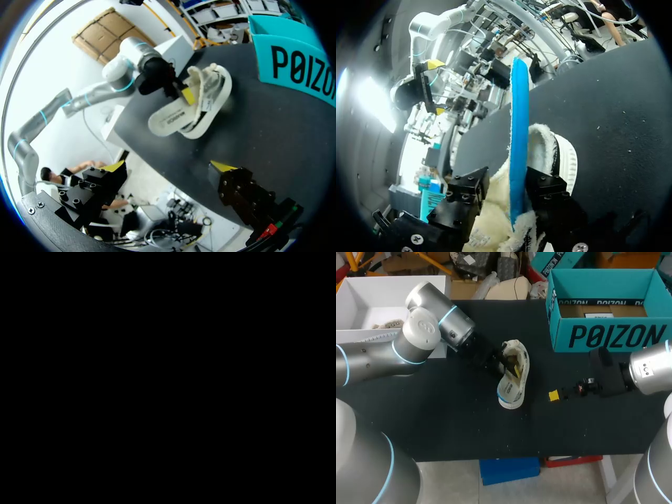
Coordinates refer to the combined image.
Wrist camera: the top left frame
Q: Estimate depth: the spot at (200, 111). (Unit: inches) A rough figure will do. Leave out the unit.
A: 10
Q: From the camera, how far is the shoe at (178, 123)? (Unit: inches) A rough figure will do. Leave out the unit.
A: 10
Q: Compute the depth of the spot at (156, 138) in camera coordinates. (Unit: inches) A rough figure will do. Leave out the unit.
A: 15
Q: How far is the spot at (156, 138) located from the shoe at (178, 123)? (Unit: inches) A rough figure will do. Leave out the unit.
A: 6
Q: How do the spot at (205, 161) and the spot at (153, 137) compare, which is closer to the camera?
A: spot at (205, 161)
